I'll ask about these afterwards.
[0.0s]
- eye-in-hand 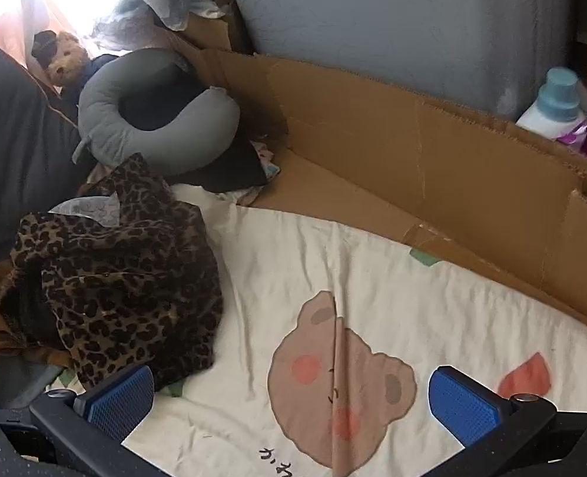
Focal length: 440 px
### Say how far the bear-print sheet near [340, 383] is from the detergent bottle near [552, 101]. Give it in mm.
433

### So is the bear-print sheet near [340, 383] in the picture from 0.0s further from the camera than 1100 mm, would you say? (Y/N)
N

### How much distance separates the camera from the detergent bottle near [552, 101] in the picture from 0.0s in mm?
449

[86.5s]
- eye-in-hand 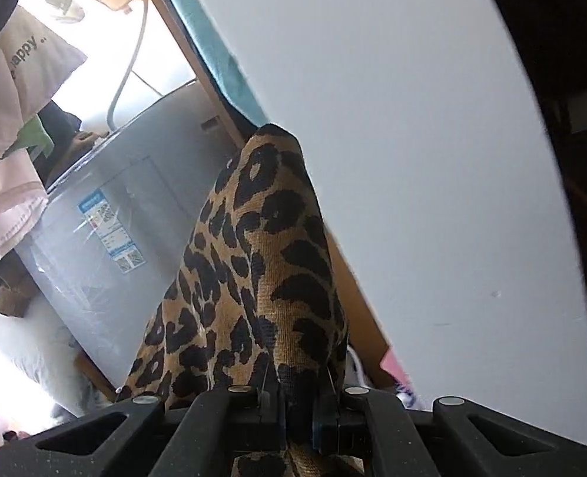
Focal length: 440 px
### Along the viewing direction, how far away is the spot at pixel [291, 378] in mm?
99

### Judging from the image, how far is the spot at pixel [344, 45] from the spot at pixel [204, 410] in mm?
359

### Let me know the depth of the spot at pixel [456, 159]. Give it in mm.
384

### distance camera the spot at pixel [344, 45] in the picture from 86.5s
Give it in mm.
369

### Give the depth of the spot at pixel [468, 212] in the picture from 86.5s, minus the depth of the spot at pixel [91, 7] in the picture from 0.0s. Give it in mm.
-271

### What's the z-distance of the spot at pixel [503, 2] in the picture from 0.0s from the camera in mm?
387

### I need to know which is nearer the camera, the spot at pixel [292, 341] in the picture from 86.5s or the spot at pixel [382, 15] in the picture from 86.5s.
spot at pixel [292, 341] in the picture from 86.5s

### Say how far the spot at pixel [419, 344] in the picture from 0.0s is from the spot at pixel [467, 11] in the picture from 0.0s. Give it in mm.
394

